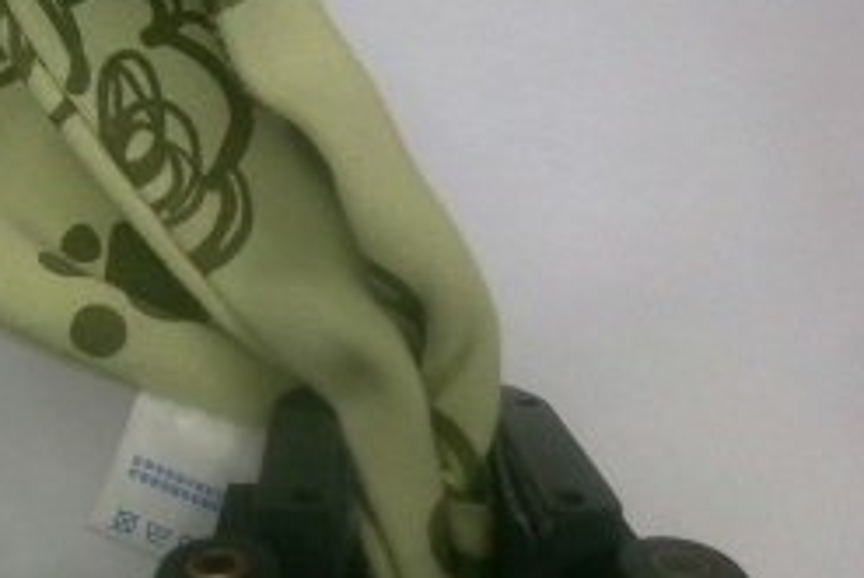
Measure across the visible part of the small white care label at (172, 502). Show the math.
True span ≈ 2.3 cm
Endpoints: (154, 551), (204, 416)
Span in the image = sqrt((204 - 154)^2 + (551 - 416)^2) = 144 px
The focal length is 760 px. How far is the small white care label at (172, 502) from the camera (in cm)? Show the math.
Distance = focal length * true span / span in the image = 760 * 2.3 / 144 = 12.1 cm
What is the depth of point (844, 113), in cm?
32.4
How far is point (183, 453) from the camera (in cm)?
11.9
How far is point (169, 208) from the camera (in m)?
0.096
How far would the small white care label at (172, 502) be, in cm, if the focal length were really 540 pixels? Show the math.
Distance = focal length * true span / span in the image = 540 * 2.3 / 144 = 8.6 cm
